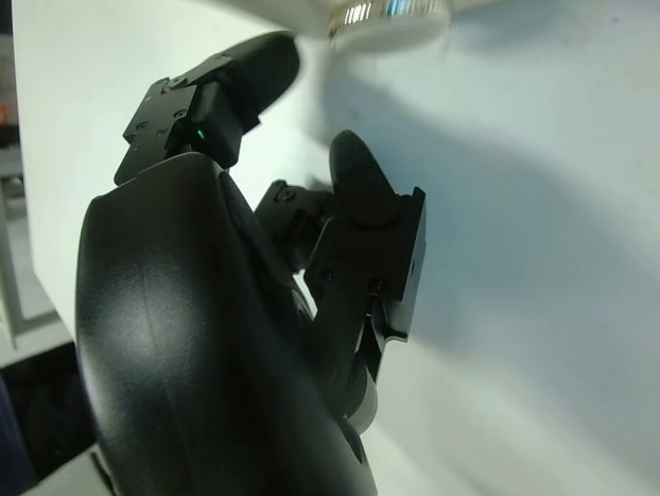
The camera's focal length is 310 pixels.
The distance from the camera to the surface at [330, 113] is 5 in.
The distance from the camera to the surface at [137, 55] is 7 in.
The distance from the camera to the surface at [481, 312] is 5 in.
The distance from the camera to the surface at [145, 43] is 7 in.
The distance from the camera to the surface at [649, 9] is 3 in.
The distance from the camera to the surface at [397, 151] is 5 in.
